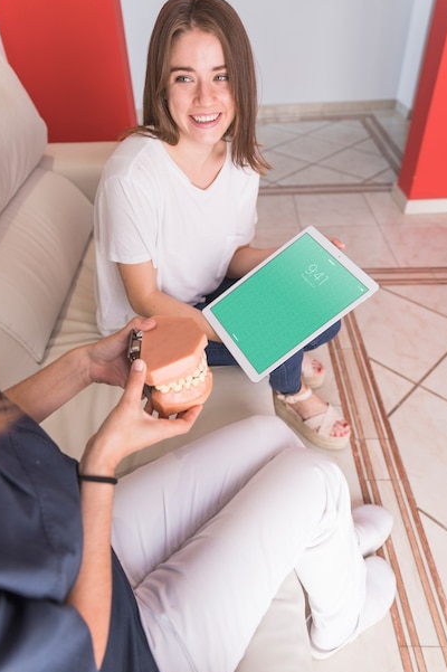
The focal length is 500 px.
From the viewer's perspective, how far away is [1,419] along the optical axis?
57 centimetres

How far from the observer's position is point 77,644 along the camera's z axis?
477 millimetres

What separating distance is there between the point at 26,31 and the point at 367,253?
1.73 meters

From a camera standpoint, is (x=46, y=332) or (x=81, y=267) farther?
(x=81, y=267)

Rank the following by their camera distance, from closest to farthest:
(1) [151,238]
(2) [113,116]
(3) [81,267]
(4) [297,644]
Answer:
1. (4) [297,644]
2. (1) [151,238]
3. (3) [81,267]
4. (2) [113,116]

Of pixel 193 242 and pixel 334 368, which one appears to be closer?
pixel 193 242

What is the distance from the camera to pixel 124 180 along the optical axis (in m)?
1.09

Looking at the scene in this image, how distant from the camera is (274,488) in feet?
2.70

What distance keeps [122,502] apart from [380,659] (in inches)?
27.2

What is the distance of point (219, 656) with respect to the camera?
27.5 inches

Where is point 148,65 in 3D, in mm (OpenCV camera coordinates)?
(-171, -612, 1140)

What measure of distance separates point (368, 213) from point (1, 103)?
1.89 m

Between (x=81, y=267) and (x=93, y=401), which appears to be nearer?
(x=93, y=401)

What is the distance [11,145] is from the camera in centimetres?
137

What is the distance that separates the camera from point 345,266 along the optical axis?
1.04 metres

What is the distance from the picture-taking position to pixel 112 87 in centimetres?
221

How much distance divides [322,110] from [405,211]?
1737 mm

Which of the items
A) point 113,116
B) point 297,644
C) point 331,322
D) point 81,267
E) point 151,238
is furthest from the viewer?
point 113,116

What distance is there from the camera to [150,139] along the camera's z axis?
116 centimetres

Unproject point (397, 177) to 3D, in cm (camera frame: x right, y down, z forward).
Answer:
(105, -96, 303)

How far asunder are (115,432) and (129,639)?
27 cm

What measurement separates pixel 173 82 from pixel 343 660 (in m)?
1.31

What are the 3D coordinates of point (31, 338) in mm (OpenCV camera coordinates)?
(-452, 5, 1179)
